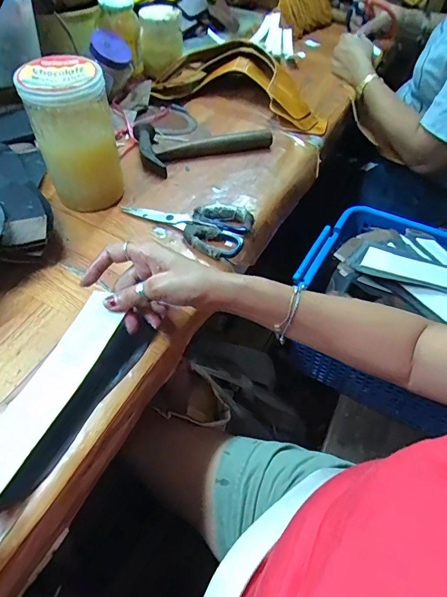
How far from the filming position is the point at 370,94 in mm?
770

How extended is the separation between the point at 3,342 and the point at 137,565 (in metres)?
0.369

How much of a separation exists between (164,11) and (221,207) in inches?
20.92

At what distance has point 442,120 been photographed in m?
0.649

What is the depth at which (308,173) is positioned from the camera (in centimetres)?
66.0

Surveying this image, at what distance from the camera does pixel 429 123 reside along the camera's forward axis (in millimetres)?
661

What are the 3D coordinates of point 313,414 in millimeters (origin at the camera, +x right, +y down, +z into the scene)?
(255, 329, 1137)

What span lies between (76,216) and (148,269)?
8.23 inches

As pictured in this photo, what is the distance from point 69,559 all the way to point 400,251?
63.1 centimetres

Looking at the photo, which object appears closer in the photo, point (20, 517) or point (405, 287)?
point (20, 517)

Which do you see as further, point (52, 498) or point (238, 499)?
point (238, 499)

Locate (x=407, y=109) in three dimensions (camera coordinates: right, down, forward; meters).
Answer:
(0.348, -0.356, 0.760)

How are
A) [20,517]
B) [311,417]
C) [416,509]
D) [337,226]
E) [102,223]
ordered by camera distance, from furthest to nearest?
[311,417]
[337,226]
[102,223]
[20,517]
[416,509]

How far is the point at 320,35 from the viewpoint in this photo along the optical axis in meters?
1.072

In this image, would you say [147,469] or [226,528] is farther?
[147,469]

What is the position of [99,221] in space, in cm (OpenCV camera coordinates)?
(-17.0, -10.5, 55.0)

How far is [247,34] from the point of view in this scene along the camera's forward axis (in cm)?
100.2

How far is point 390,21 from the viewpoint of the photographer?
34.69 inches

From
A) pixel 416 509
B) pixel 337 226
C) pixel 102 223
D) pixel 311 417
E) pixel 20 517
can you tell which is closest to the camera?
pixel 416 509

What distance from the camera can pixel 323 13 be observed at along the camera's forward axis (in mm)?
1070

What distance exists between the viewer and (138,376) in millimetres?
417

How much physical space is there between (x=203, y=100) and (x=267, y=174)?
0.771 ft

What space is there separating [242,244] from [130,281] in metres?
0.162
